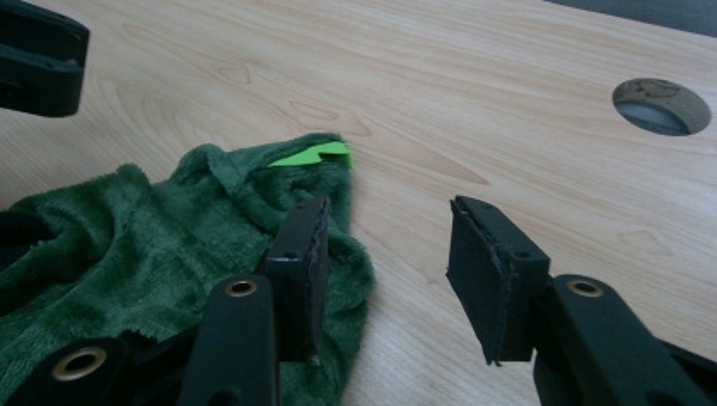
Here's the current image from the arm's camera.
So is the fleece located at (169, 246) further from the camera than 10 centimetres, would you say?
Yes.
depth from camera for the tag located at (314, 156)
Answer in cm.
17.6 centimetres.
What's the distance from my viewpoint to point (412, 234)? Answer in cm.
17.8 centimetres.
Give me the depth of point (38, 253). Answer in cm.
14.5 centimetres.
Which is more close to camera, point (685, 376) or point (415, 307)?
Point (685, 376).
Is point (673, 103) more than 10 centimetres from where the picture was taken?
Yes.
